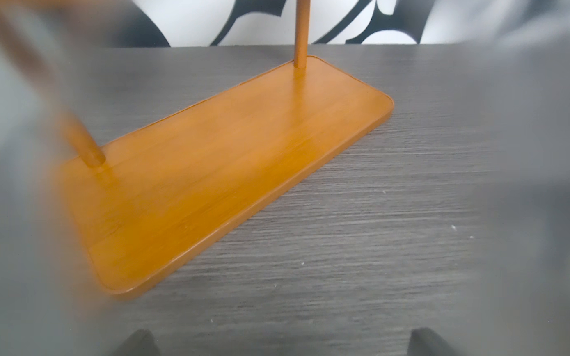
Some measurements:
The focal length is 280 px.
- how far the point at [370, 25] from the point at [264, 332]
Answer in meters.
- 0.397 meters
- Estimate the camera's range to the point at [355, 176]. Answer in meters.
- 0.237 meters
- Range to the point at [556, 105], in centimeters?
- 32.2 centimeters
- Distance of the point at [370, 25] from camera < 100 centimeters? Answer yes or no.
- yes
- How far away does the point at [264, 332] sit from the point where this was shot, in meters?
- 0.153 meters
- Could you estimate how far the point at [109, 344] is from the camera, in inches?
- 5.7 inches
